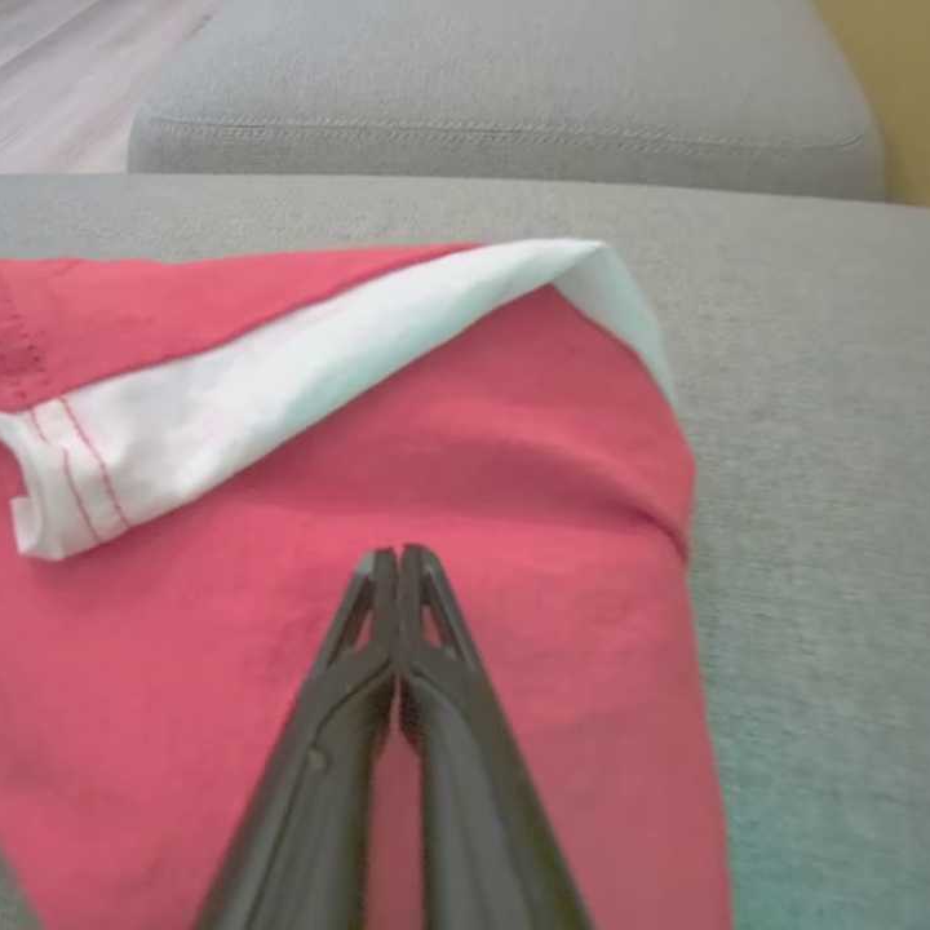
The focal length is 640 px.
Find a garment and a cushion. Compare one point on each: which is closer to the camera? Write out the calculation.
Garment: pixel (167, 430), depth ≈ 11.2 cm
Cushion: pixel (638, 92), depth ≈ 40.2 cm
Depths: 11.2 < 40.2
Closer: garment
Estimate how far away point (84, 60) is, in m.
1.508
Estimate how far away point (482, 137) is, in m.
0.415
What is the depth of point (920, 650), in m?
0.139
